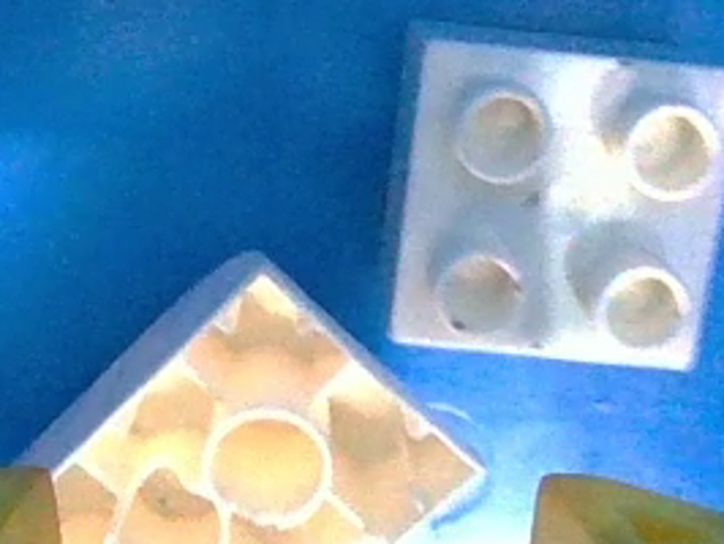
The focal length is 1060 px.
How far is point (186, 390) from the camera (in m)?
0.110
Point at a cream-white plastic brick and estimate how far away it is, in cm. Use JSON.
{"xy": [564, 167], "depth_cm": 10.7}
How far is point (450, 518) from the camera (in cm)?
13.5
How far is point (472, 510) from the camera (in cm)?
13.5
